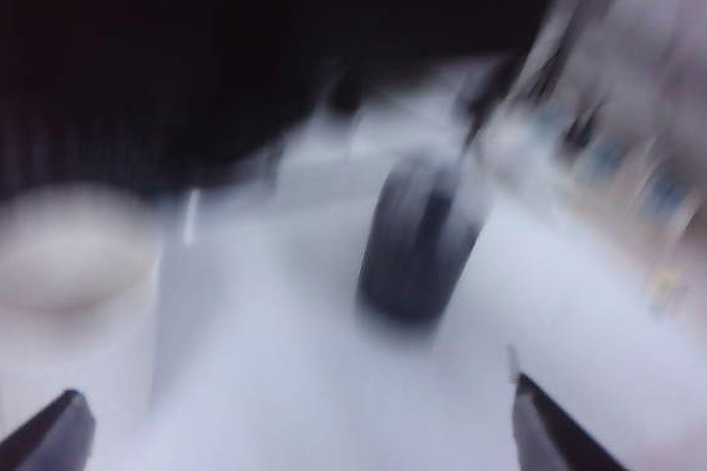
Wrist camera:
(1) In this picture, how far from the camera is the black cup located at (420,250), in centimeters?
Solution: about 36.1 cm
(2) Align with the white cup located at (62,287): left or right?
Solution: left
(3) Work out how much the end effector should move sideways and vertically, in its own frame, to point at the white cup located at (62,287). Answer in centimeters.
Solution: left 15.4 cm; down 12.8 cm
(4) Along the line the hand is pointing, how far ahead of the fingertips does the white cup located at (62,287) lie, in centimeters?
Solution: about 18.0 cm
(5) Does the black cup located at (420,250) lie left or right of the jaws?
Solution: right
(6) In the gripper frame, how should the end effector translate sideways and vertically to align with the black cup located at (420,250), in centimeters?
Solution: right 5.2 cm; down 13.8 cm
